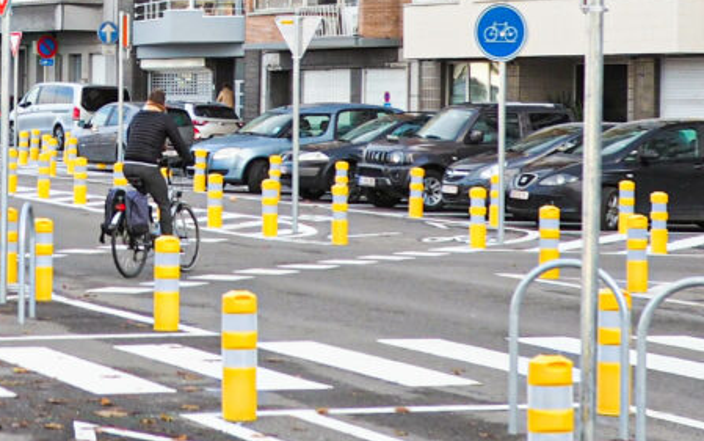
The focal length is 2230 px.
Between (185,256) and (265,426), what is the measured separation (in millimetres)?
11370

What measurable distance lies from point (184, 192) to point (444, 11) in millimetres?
15459

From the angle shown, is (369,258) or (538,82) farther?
(538,82)

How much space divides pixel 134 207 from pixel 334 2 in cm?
3905

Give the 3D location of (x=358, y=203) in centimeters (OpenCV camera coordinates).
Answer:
(11, -30, 3856)

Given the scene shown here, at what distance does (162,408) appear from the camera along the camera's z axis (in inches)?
519

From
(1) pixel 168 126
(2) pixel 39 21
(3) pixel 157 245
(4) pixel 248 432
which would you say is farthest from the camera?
(2) pixel 39 21

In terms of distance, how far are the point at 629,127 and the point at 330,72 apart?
3022cm

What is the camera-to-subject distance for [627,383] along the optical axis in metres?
11.9

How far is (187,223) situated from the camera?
2401 cm

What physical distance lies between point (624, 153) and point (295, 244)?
19.2ft

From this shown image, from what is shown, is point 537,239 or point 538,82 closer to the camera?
point 537,239

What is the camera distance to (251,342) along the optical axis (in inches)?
494

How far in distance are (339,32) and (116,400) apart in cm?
4645

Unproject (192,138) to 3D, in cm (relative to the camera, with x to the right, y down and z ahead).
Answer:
(-336, -171, 4722)

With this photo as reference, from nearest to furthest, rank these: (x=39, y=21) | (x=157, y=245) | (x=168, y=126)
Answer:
1. (x=157, y=245)
2. (x=168, y=126)
3. (x=39, y=21)

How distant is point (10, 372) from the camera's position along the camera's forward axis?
14.8 metres

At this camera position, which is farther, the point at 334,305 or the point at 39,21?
the point at 39,21

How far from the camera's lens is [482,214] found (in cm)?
2824

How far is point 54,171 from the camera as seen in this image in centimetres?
4446

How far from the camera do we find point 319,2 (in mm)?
60740

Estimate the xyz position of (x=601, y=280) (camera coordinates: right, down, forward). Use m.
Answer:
(1.36, 0.32, 12.13)

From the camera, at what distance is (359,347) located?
1668cm
